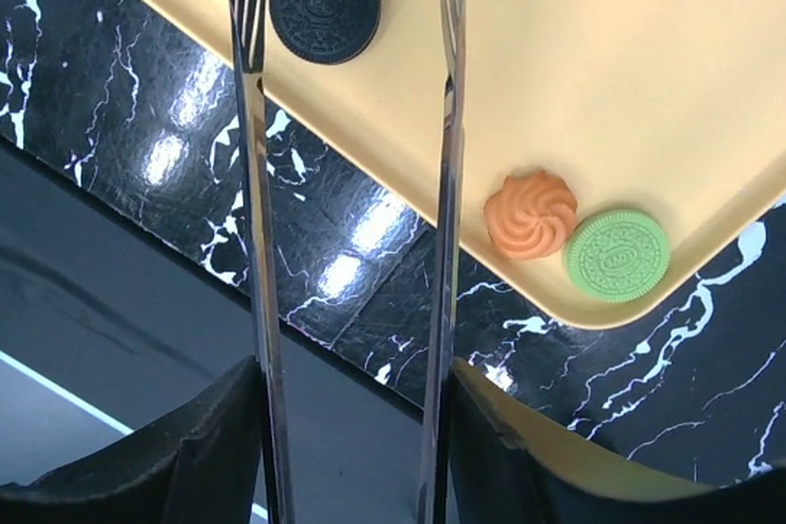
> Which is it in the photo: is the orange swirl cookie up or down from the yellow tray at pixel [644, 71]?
Down
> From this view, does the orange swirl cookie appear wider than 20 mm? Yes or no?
Yes
